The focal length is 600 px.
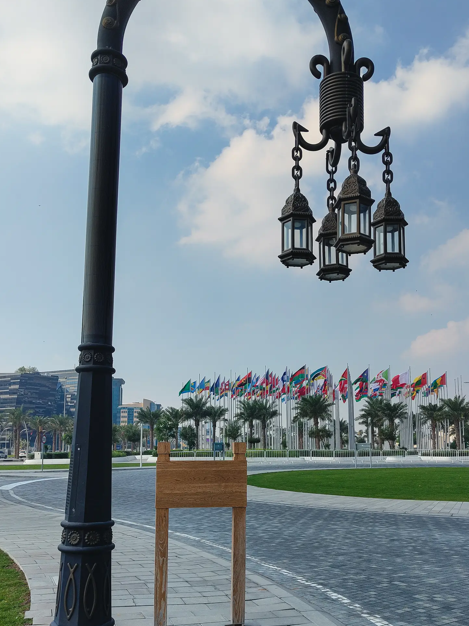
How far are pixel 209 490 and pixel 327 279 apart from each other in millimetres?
2437

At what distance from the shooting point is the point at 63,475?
126ft

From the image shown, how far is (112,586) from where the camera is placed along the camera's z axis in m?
7.71

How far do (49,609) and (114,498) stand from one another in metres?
15.7

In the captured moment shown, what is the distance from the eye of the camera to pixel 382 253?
15.5 ft

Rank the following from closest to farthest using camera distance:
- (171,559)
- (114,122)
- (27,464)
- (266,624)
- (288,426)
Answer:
(114,122) → (266,624) → (171,559) → (27,464) → (288,426)

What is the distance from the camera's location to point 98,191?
13.4ft

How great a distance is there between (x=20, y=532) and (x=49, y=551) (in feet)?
9.10

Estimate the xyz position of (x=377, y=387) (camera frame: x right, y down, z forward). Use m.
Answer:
(15.56, 8.11, 64.08)

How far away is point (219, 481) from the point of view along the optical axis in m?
6.06

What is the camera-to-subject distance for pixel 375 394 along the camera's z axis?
68.8m

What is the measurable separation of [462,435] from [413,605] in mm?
76233

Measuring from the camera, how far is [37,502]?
19790mm

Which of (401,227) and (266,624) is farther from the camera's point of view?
(266,624)

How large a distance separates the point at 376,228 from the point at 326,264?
0.86m

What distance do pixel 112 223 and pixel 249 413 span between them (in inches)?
2861

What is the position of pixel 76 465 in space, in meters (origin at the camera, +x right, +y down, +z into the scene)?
(-0.99, 0.96, 3.77)

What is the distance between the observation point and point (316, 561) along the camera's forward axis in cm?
936

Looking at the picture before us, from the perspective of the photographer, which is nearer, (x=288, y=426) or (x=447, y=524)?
(x=447, y=524)

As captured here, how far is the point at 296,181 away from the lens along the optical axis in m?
5.40

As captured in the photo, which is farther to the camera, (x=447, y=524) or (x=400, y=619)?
(x=447, y=524)

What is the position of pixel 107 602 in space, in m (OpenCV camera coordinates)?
(-0.79, 1.80, 3.68)

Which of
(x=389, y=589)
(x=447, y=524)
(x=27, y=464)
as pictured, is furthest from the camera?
(x=27, y=464)
